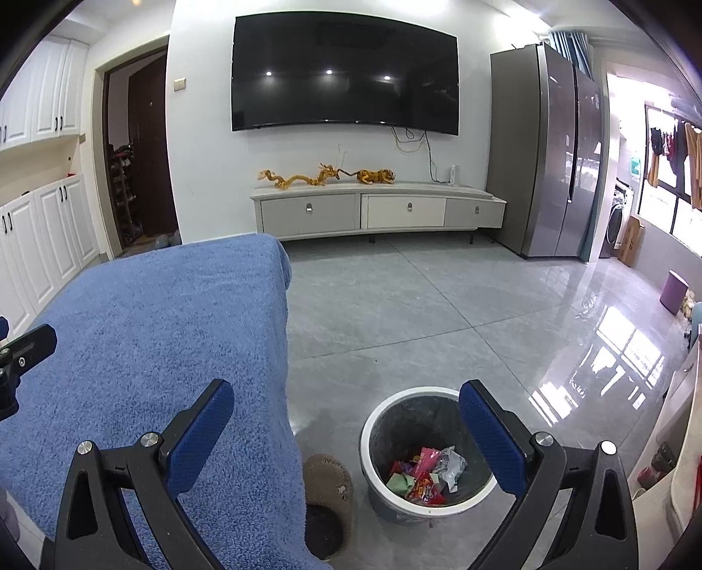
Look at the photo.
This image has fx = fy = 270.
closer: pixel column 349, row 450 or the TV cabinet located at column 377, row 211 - Pixel column 349, row 450.
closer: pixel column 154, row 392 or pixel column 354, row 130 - Pixel column 154, row 392.
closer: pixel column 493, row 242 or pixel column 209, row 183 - Pixel column 209, row 183.
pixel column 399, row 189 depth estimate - 154 centimeters.
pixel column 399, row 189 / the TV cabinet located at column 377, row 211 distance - 20 centimeters.
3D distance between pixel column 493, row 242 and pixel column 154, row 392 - 238 centimeters.
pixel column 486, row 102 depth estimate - 151 centimeters.
